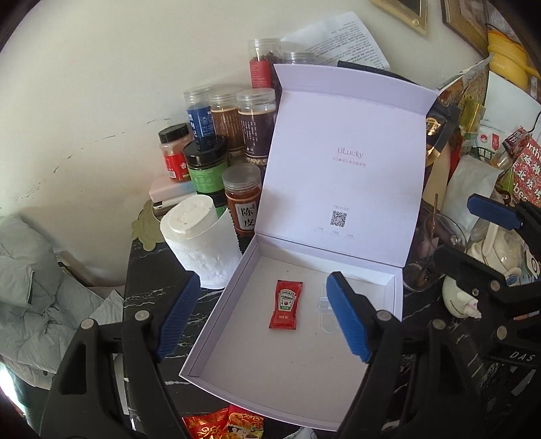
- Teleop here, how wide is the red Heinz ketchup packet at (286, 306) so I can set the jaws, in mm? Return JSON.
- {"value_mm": 31}
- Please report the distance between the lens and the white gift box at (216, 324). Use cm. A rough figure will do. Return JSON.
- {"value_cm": 23}
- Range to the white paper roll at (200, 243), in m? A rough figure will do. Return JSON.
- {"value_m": 0.22}
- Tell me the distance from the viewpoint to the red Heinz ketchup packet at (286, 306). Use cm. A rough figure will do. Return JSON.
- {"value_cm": 27}
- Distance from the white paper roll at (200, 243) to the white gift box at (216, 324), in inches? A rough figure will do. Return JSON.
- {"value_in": 4}
